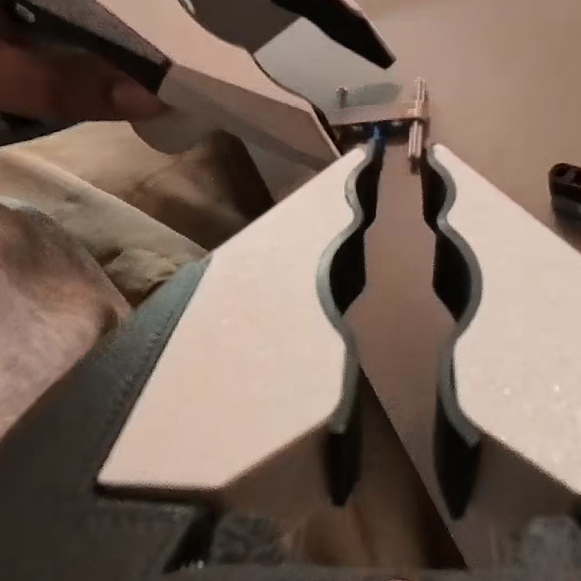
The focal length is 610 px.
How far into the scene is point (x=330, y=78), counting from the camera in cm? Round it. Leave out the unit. 25
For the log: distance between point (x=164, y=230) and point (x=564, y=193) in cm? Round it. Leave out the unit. 15
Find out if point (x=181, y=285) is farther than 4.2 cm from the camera yes
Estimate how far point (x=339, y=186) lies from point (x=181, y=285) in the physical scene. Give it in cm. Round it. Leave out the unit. 3
